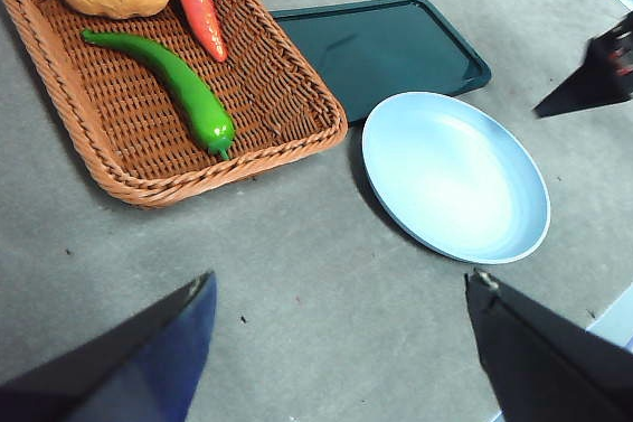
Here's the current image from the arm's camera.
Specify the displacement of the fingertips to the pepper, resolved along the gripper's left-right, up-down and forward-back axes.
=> Shift 13.8 centimetres left, 0.5 centimetres up and 29.1 centimetres forward.
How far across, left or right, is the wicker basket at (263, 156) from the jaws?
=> Close to 5.7 centimetres left.
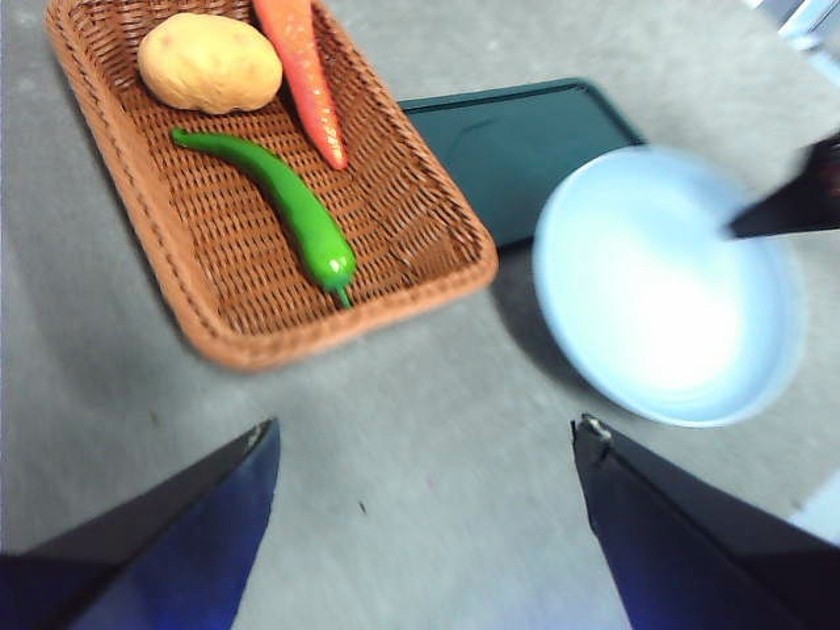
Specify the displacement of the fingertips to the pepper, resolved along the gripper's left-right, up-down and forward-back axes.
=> Shift 9.2 centimetres left, 0.8 centimetres up and 26.5 centimetres forward.
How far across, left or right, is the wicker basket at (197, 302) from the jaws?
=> Close to 11.4 centimetres left.
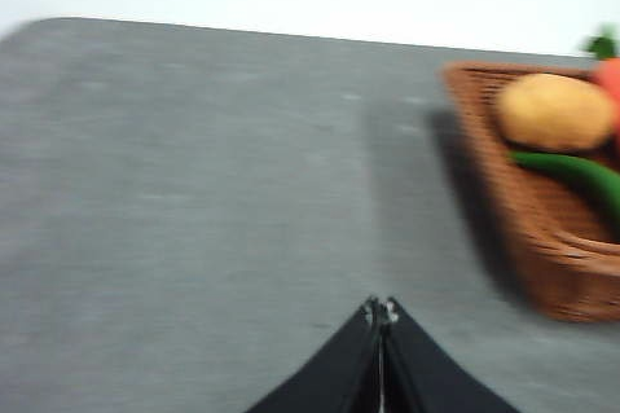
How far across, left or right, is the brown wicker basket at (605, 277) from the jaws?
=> Close to 10.6 centimetres right.
